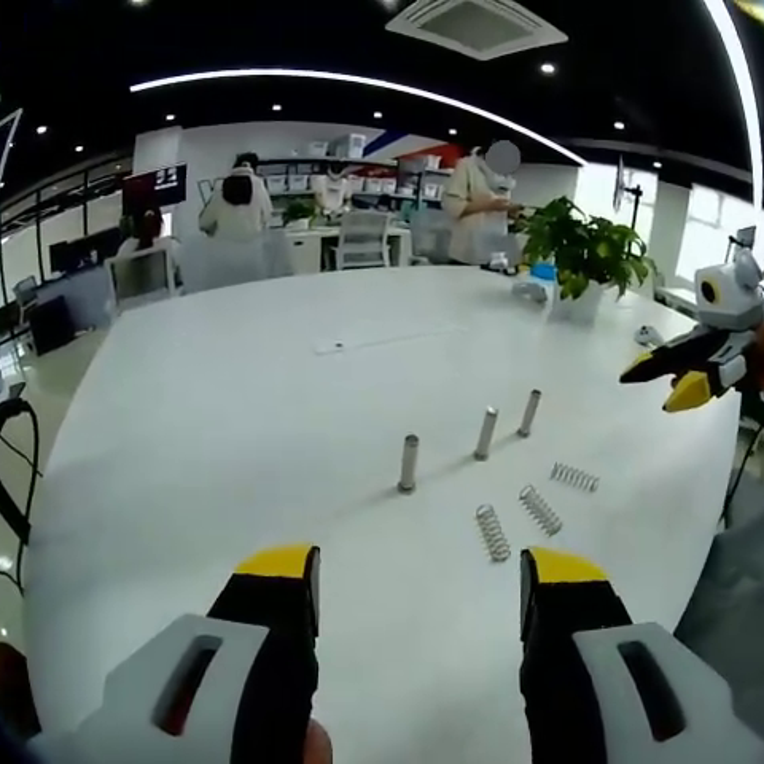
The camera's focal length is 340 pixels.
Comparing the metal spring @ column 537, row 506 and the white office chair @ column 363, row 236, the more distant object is the white office chair.
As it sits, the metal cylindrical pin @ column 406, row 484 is fifty-nine millimetres tall.
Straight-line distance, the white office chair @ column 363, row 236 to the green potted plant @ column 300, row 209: nine hundred five millimetres.
